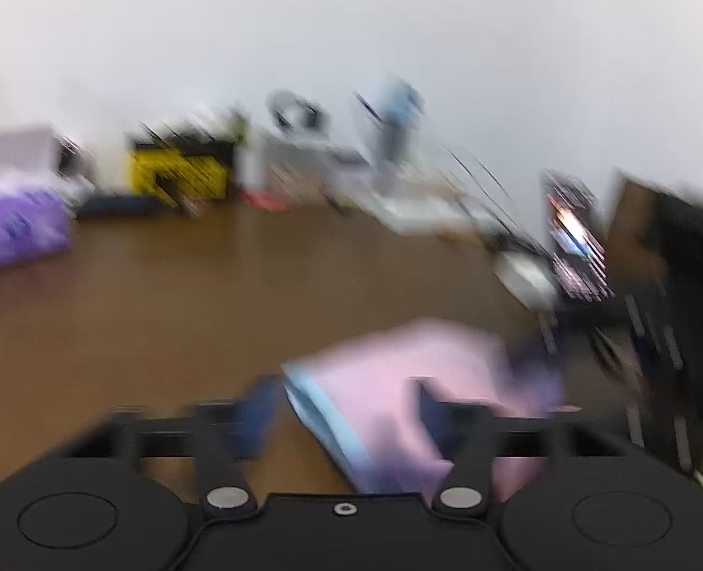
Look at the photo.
Input: What's the camera's distance to the spot at (434, 279)? (Unit: centimetres)
Output: 46.1
Input: From this vantage point, how far off is the spot at (549, 2)? (Unit: centimetres)
Output: 78.6
Input: How far does the camera sit from the spot at (152, 267)? (Unit: centimetres)
Output: 38.8
Input: If I'm looking through this camera, how far away is the spot at (501, 83)? (Unit: centimetres)
Output: 85.1
Input: What's farther from the viewpoint: the spot at (154, 346) or the spot at (147, 436)?
Output: spot at (154, 346)
Input: If I'm looking through this camera, how far away is the spot at (106, 133)? (Unit: centimetres)
Output: 56.1
Input: Can you estimate how far the spot at (152, 267) is from the spot at (147, 436)? (Unit: centimetres)
Output: 35.3
